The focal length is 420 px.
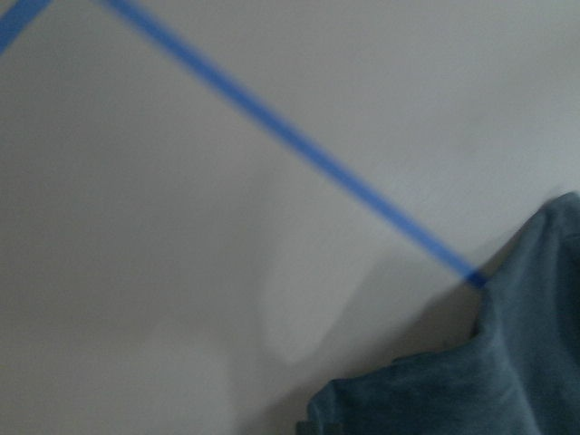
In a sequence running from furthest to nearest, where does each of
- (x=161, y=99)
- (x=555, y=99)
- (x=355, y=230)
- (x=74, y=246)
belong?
1. (x=555, y=99)
2. (x=355, y=230)
3. (x=161, y=99)
4. (x=74, y=246)

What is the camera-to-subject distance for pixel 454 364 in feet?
0.767

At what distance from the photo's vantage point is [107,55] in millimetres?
198

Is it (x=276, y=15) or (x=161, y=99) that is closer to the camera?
(x=161, y=99)

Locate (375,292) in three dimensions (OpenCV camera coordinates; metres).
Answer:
(0.046, 0.040, 0.230)

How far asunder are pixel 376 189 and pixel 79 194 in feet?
0.497

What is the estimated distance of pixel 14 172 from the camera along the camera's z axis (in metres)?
0.179

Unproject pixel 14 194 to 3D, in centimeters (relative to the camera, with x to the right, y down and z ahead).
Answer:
(-11.7, -1.1, 17.8)

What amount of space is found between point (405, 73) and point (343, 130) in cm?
6.0

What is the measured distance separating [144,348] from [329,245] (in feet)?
0.338

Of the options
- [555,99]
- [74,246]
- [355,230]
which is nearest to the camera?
[74,246]

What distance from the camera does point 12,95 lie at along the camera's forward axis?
182mm

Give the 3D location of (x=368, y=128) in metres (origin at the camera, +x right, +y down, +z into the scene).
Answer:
(0.045, -0.053, 0.243)

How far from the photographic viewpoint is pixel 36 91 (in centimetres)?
18.6

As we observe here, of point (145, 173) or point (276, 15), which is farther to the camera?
point (276, 15)

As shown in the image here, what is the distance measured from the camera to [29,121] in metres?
0.183

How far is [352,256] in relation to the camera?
0.749 ft

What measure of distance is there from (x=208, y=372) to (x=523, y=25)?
0.310 metres

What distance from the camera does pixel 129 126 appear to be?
198 mm

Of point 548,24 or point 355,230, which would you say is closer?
point 355,230

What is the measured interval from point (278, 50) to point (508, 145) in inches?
6.46

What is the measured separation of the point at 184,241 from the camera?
199 mm

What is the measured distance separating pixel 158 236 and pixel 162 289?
2.5cm
